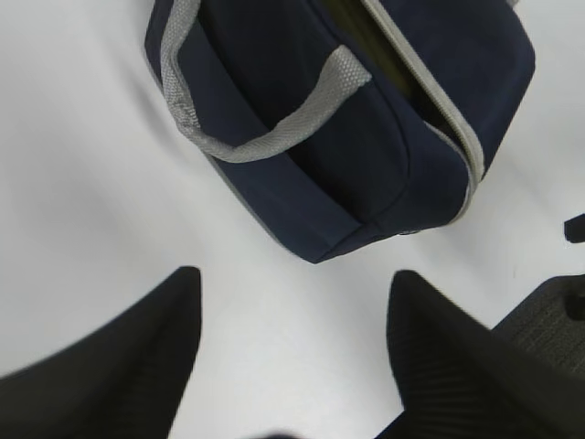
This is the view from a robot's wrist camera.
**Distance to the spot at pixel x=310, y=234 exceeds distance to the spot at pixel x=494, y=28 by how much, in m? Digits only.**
0.098

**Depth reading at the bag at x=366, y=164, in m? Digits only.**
0.224

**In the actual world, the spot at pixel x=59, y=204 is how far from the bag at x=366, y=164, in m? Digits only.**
0.277

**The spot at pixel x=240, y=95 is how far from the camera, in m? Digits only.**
0.276

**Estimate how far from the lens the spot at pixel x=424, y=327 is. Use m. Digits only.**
0.097

